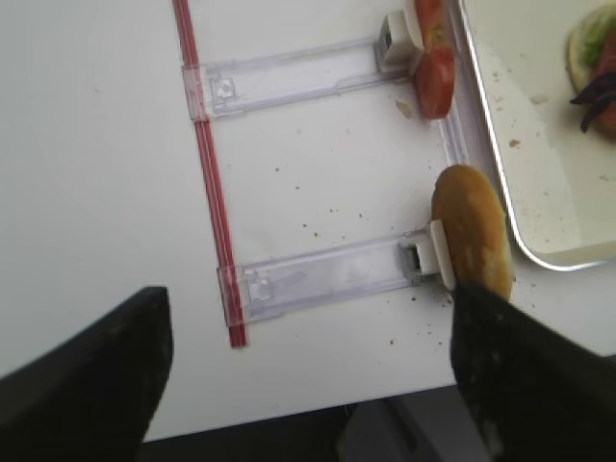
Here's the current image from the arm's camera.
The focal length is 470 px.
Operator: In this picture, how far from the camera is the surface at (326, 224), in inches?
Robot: 12.5 in.
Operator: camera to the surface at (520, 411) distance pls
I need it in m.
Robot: 0.090 m.
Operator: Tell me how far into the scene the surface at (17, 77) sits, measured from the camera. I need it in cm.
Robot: 33.1 cm.
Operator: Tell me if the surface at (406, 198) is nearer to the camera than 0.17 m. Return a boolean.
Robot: False
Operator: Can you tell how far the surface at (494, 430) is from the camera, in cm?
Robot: 10.1 cm.
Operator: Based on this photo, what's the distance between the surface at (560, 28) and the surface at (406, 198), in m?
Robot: 0.159 m.
